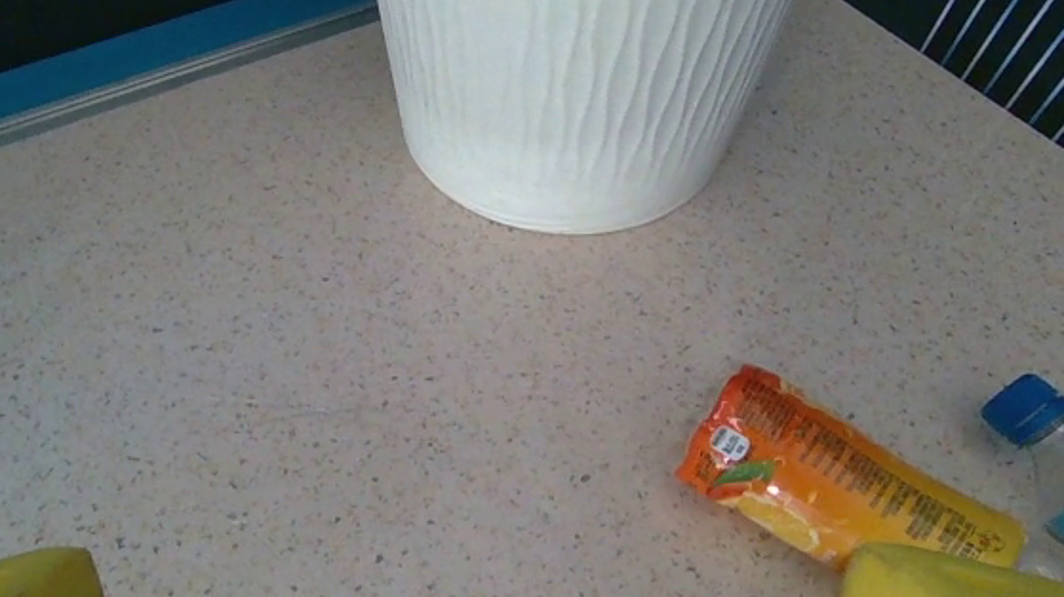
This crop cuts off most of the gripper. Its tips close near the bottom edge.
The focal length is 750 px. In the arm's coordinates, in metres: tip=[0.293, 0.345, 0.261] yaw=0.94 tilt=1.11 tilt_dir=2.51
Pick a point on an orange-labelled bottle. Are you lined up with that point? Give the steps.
Orange-labelled bottle: pixel (836, 481)
Where the gripper would land, going straight down: below the image
Error right in the image ≈ 0.149 m
Error up in the image ≈ 0.095 m
Image right, in the arm's axes = (cos(yaw), sin(yaw)) = (cos(0.94), sin(0.94)) = (0.590, 0.808)
Image up, in the arm's axes = (-sin(yaw), cos(yaw)) = (-0.808, 0.590)
Move = error right × image right + error up × image up = 0.149 × (0.590, 0.808) + 0.095 × (-0.808, 0.590) = (0.011, 0.176) m
Target = tip + move = (0.293, 0.345) + (0.011, 0.176) = (0.304, 0.521) m
Distance to move = √(0.011² + 0.176²) = 0.176 m
Lined up (within 0.02 m)? 0.176 ≥ 0.02, so no
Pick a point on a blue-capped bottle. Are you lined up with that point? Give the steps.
Blue-capped bottle: pixel (1026, 409)
Where the gripper would land, going straight down: below the image
Error right in the image ≈ 0.255 m
Error up in the image ≈ 0.137 m
Image right, in the arm's axes = (cos(yaw), sin(yaw)) = (cos(0.94), sin(0.94)) = (0.590, 0.808)
Image up, in the arm's axes = (-sin(yaw), cos(yaw)) = (-0.808, 0.590)
Move = error right × image right + error up × image up = 0.255 × (0.590, 0.808) + 0.137 × (-0.808, 0.590) = (0.040, 0.287) m
Target = tip + move = (0.293, 0.345) + (0.040, 0.287) = (0.333, 0.632) m
Distance to move = √(0.040² + 0.287²) = 0.290 m
Lined up (within 0.02 m)? 0.290 ≥ 0.02, so no
